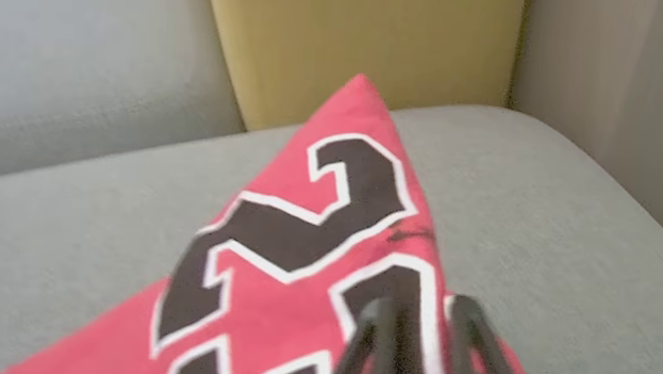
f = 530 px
Estimate, in the real 3D scene, the distance from pixel (222, 66) to pixel (503, 88). A rough figure will do.
Answer:
329mm
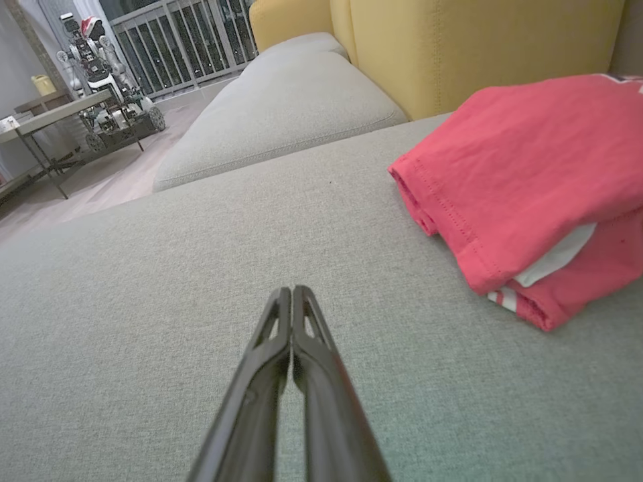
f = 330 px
Estimate, in the real 3D scene, the distance from pixel (639, 112) to pixel (171, 112). A rough figure will do.
Answer:
3732mm
